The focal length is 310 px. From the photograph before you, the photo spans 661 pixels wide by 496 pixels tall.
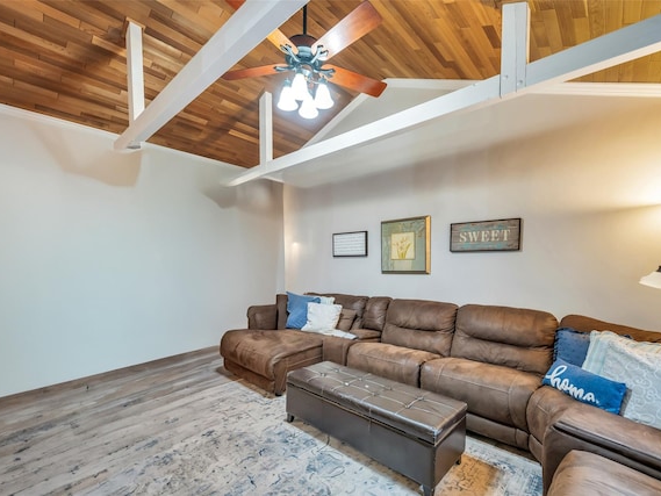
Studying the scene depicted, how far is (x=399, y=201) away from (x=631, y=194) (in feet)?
7.00

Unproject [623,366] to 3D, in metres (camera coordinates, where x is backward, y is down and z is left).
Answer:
(-1.70, 0.67, -1.66)

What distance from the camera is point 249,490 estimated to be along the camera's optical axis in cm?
180

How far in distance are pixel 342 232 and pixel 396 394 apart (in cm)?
273

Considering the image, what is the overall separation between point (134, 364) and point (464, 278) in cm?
399

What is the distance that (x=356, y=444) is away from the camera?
2.01 meters

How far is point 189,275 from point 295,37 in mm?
3348

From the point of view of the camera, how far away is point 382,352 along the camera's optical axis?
2.88 m

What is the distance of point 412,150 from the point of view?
3.71 metres

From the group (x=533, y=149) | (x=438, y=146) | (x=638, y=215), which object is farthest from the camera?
(x=438, y=146)

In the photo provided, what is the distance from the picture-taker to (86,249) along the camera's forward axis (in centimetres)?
350

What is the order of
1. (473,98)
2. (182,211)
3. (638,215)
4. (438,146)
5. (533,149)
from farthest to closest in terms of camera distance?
(182,211) → (438,146) → (533,149) → (638,215) → (473,98)

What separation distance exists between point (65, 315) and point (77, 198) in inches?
49.4

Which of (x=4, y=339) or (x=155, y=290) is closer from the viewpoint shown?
(x=4, y=339)

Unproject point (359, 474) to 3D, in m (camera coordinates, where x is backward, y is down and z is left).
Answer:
(-1.90, 1.39, -0.18)

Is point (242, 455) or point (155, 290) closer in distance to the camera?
point (242, 455)

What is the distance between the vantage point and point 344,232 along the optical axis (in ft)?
14.7

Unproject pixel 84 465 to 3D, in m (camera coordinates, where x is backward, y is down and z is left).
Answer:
(-2.08, 1.42, 1.60)

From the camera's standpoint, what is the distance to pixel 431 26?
8.12 ft

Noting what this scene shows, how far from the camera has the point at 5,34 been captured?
244 centimetres

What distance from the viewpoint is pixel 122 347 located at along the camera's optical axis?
375 cm

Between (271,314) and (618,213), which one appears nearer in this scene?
(618,213)

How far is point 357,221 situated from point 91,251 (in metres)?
3.16
